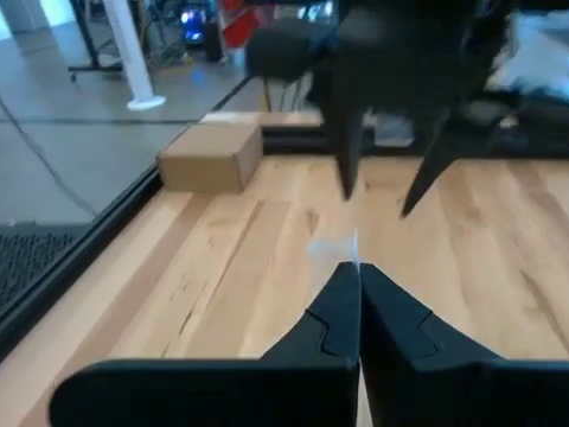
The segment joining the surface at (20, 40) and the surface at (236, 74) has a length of 111.8 inches.
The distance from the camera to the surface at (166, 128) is 109.0 inches.
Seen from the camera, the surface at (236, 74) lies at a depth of 147.8 inches.
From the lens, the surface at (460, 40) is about 5.4 inches away.
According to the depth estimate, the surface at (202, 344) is 12.1 inches from the camera.
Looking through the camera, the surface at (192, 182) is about 19.6 inches away.
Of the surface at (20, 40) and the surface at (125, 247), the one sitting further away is the surface at (20, 40).
